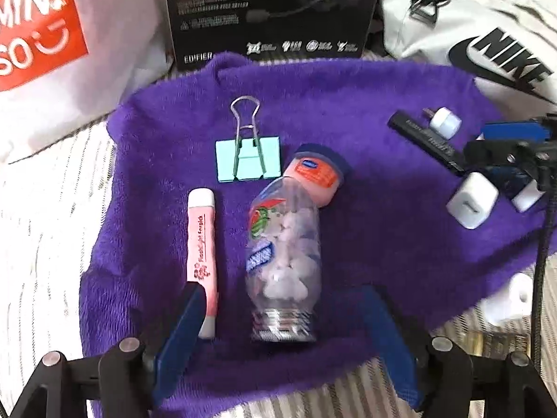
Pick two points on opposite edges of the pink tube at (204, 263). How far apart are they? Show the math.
Physical span ≈ 1.6 cm
Edges: (186, 264), (216, 263)
Span in the image = sqrt((216 - 186)^2 + (264 - 263)^2) = 30 px
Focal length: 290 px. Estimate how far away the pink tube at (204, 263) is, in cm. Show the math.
Depth = focal length * physical span / span in the image = 290 * 1.6 / 30 = 15.5 cm
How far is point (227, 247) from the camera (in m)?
0.17
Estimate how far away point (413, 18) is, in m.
0.24
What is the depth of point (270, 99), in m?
0.22
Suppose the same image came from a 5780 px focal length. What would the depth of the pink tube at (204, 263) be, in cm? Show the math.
Depth = focal length * physical span / span in the image = 5780 * 1.6 / 30 = 308.3 cm
